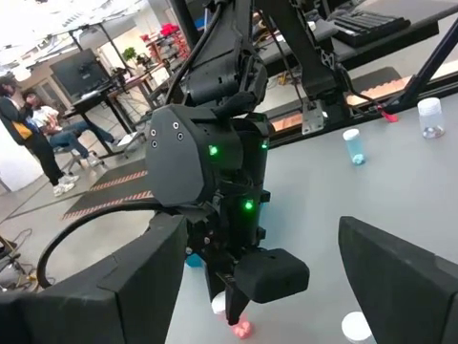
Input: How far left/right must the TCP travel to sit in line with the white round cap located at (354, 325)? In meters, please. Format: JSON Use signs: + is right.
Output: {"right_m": 0.098}
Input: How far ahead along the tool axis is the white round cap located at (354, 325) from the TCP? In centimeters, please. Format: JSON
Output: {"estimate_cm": 12.1}
